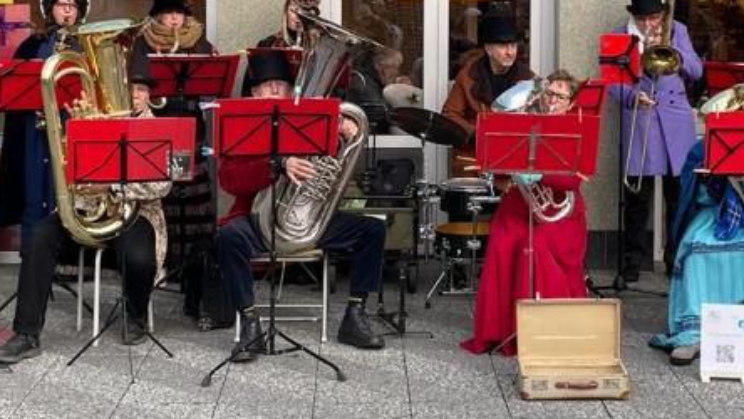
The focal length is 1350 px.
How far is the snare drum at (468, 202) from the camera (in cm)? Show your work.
Edges: (439, 199), (498, 199)
True size ≈ 38.4 cm
Size in the image = 498 − 439 = 59 px
Distance from the camera = focal length × true size / size in the image = 1350 × 38.4 / 59 = 878.6 cm
